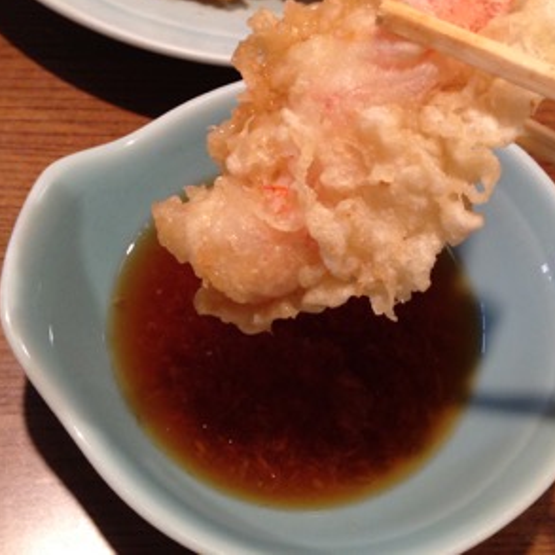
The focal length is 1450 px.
Order the brown dipping sauce at (292, 385) and the tempura shrimp at (377, 112) by distance to the camera: which is closest? Reply in plain English.
Answer: The closer one is the tempura shrimp.
